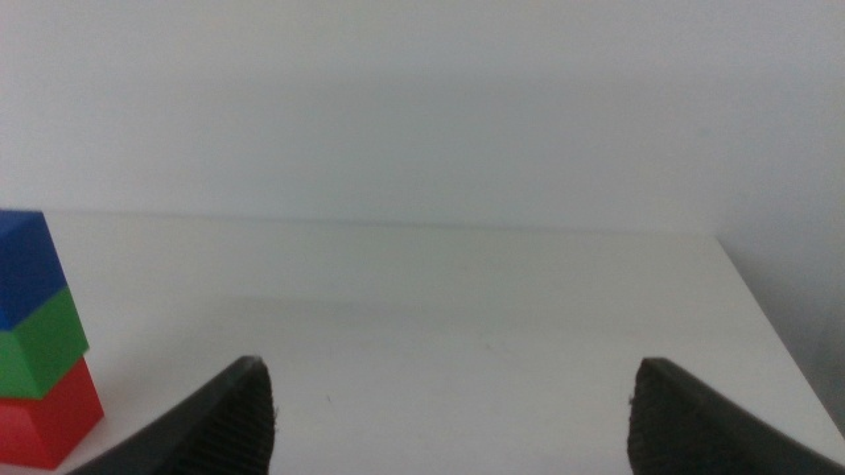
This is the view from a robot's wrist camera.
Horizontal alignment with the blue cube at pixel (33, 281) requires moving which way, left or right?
left
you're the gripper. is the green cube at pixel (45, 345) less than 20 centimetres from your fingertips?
nope
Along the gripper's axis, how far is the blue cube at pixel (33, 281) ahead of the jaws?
21.8 centimetres
